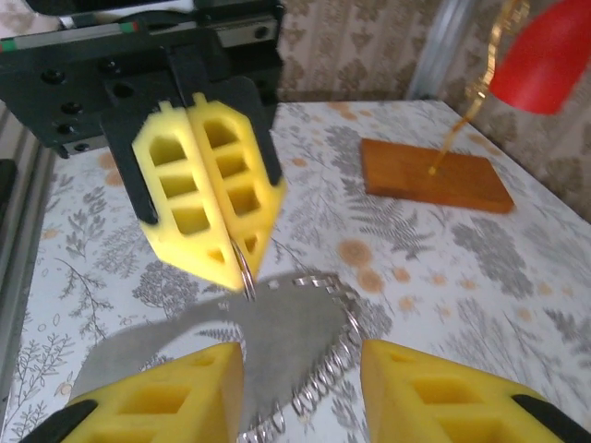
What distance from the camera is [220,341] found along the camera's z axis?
31.5 centimetres

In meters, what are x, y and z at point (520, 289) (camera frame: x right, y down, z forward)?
(0.257, 0.079, 0.413)

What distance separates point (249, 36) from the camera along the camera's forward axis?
142 millimetres

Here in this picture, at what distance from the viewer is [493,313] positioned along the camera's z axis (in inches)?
15.01

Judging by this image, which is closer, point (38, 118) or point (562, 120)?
point (38, 118)

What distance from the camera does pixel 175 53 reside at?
11.8 centimetres

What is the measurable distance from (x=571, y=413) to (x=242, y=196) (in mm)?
368

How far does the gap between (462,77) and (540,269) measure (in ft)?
1.523

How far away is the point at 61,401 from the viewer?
263 millimetres

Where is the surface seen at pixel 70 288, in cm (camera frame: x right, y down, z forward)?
(-21.0, 6.2, 32.9)

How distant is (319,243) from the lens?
16.42 inches

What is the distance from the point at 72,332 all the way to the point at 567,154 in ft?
2.282

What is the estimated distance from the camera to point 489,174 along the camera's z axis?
1.795 ft

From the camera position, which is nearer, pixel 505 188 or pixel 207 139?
pixel 207 139

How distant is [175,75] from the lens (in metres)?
0.118

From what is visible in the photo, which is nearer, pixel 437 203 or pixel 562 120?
pixel 437 203
